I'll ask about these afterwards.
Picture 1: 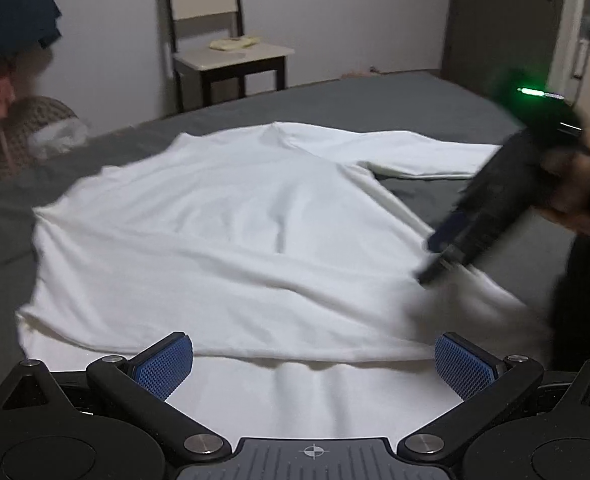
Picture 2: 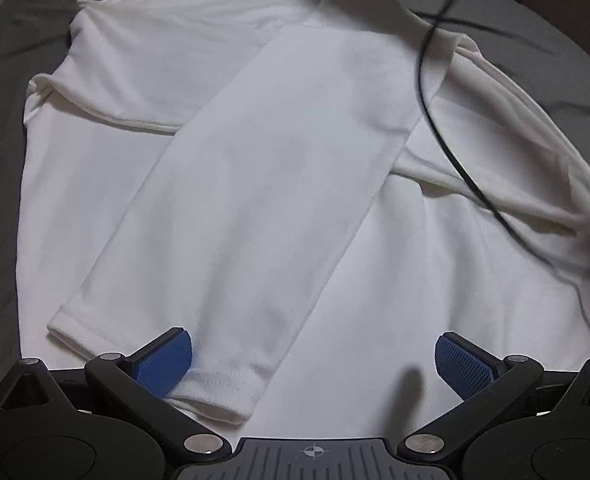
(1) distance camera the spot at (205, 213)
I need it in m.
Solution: 0.18 meters.
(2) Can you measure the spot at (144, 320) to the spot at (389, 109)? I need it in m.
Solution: 0.21 meters.
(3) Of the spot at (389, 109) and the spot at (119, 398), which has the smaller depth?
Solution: The spot at (119, 398).
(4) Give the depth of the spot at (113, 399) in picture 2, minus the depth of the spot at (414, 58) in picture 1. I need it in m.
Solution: -2.28 meters.
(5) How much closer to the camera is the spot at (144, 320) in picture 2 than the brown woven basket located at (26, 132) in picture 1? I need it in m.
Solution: 1.11 meters.
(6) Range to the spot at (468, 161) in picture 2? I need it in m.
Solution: 0.24 meters.
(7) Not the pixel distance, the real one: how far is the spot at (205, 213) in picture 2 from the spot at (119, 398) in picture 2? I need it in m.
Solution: 0.12 meters.
